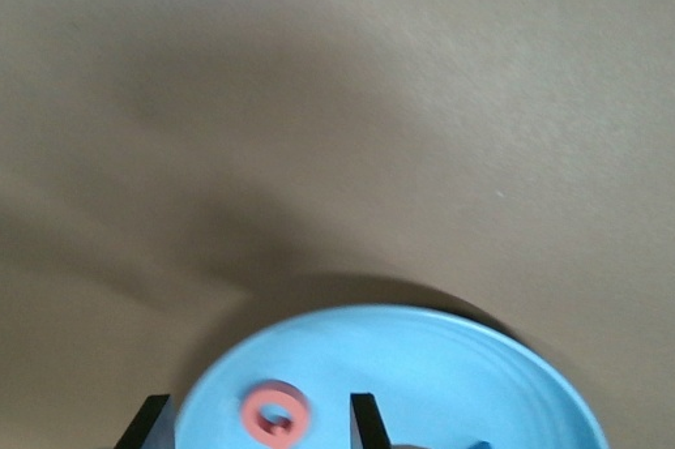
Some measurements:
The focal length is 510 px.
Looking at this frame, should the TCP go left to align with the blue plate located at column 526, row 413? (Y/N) N.
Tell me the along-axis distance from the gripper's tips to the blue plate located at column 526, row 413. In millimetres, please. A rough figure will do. 59 mm.
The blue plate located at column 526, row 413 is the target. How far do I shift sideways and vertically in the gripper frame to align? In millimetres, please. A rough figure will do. Right 116 mm, down 30 mm.
